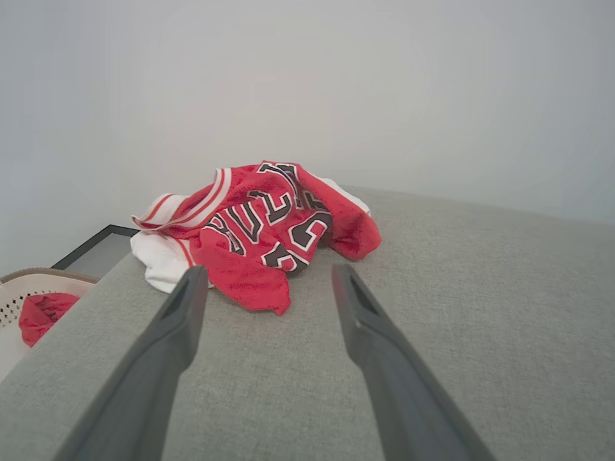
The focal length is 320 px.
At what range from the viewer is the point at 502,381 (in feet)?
0.760

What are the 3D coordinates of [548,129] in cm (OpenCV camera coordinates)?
(43.0, -18.1, 59.4)

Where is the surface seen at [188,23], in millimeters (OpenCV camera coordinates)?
(-233, -410, 582)

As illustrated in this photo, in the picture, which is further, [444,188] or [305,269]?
[444,188]

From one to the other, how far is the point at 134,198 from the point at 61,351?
745 millimetres

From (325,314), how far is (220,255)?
0.329ft

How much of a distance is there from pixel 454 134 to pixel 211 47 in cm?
50.3

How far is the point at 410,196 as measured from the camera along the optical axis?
46.9cm

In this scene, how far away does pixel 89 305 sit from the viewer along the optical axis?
0.906 ft

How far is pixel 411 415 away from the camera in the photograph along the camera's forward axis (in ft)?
0.206

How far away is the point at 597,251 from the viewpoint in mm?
369

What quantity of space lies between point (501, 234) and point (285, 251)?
0.264 meters

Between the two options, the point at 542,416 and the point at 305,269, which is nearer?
the point at 542,416

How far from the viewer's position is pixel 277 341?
24.6 centimetres

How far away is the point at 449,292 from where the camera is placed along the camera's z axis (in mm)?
296

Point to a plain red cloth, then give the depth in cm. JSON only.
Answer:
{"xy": [42, 312], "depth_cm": 52.8}

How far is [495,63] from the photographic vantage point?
0.545 m

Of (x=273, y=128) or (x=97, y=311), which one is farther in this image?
(x=273, y=128)
